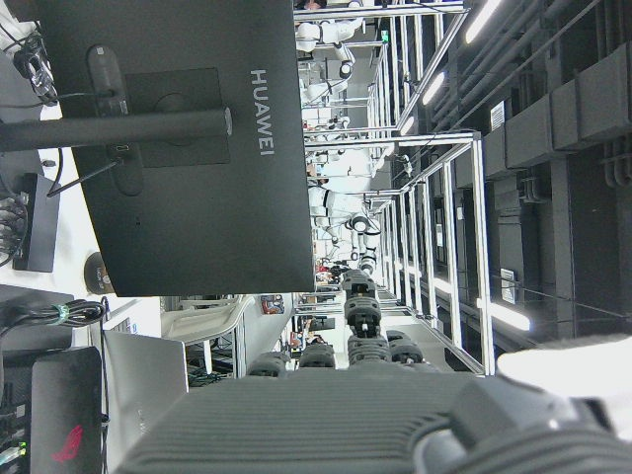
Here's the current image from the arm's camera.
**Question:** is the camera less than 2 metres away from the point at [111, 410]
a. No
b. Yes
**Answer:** b.

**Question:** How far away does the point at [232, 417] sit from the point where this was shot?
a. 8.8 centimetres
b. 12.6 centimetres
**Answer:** a.

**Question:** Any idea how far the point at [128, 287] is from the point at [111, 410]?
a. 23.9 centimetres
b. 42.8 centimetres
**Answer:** a.

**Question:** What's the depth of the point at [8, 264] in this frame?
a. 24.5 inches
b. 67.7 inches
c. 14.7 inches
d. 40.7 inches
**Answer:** a.

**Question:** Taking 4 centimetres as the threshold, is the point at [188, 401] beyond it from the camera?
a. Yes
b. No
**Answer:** a.

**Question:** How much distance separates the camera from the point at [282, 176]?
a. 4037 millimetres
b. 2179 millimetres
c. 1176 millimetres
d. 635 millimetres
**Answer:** d.

